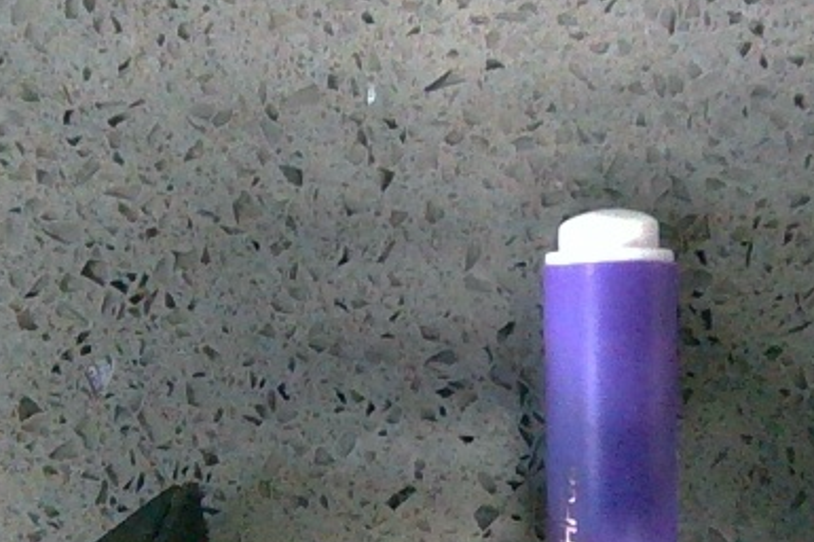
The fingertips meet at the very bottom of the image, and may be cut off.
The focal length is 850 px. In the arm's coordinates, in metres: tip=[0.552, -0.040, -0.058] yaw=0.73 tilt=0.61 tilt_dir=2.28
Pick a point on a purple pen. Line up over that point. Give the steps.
Purple pen: at (609, 286)
Spot straight below the gripper: (530, 520)
Error right in the image ≈ 0.007 m
Error up in the image ≈ 0.027 m
Image right, in the arm's axes = (cos(yaw), sin(yaw)) = (cos(0.73), sin(0.73)) = (0.745, 0.667)
Image up, in the arm's axes = (-sin(yaw), cos(yaw)) = (-0.667, 0.745)
Move = error right × image right + error up × image up = 0.007 × (0.745, 0.667) + 0.027 × (-0.667, 0.745) = (-0.013, 0.025) m
Target = tip + move = (0.552, -0.040) + (-0.013, 0.025) = (0.539, -0.015) m
Distance to move = √((-0.013)² + 0.025²) = 0.028 m
Lined up already (within 0.02 m)? 0.028 ≥ 0.02, so no
